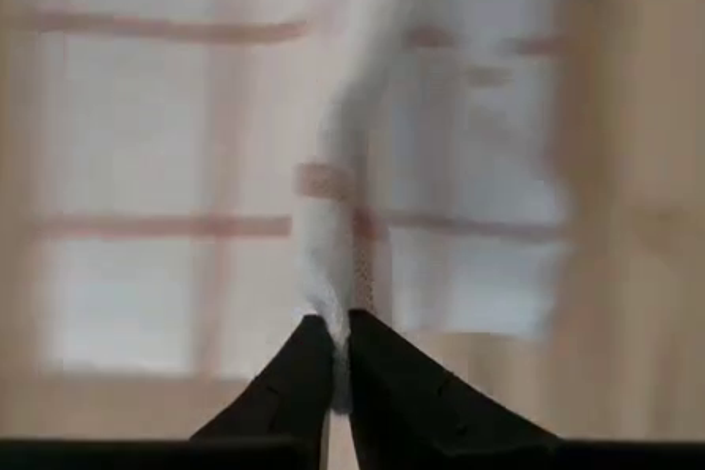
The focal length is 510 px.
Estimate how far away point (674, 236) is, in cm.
20.7
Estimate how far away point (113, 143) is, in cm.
19.2
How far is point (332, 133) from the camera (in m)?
0.195
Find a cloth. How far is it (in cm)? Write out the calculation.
Position in the image: (288, 113)
Opposite edges: (36, 169), (548, 149)
Size in pixels = √((548 − 36)² + (169 − 149)²) = 512 px
Real size ≈ 19.7 cm
Depth = focal length × real size ÷ size in pixels = 510 × 19.7 ÷ 512 = 19.6 cm
